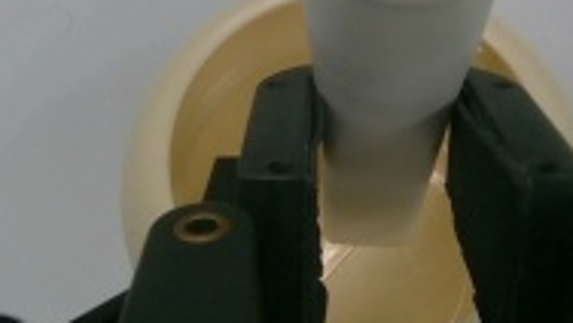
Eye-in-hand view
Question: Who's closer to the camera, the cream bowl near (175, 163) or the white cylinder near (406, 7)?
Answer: The closer one is the white cylinder.

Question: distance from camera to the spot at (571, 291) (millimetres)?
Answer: I'd say 76 mm.

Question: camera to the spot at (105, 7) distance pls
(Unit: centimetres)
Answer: Maybe 26.9 cm.

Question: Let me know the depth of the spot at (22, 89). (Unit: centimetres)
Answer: About 25.8 cm from the camera.

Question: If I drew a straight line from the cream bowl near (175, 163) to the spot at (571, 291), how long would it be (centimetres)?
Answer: I'd say 8.8 cm.

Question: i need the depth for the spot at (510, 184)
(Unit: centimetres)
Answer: The camera is 7.5 cm from the spot at (510, 184).

